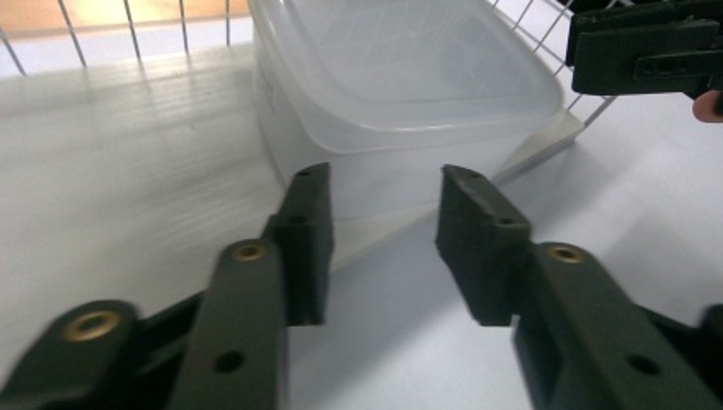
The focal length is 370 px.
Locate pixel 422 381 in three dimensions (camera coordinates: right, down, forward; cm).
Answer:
(2.5, 7.3, 15.4)

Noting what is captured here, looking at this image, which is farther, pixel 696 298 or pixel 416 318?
pixel 696 298

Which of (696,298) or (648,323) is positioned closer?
(648,323)

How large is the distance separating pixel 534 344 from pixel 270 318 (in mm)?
50

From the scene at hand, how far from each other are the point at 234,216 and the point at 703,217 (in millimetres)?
338

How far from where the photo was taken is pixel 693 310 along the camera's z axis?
0.220 meters

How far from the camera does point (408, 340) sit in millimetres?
162

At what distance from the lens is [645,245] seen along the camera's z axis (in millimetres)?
243

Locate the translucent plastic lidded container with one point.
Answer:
(401, 94)

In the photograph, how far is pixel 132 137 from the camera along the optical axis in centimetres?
16.8

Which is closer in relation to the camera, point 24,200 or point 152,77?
point 24,200

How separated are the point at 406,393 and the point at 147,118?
17.2cm

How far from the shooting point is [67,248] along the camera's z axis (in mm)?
131

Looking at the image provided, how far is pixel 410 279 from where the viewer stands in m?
0.181

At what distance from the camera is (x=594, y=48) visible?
0.546 ft

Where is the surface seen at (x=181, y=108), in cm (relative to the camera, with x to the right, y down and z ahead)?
(-9.2, -4.9, 18.8)

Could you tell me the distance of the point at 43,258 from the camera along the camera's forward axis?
5.01 inches

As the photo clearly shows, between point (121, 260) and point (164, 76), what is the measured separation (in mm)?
113

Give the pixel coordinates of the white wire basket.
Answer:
[128, 26]
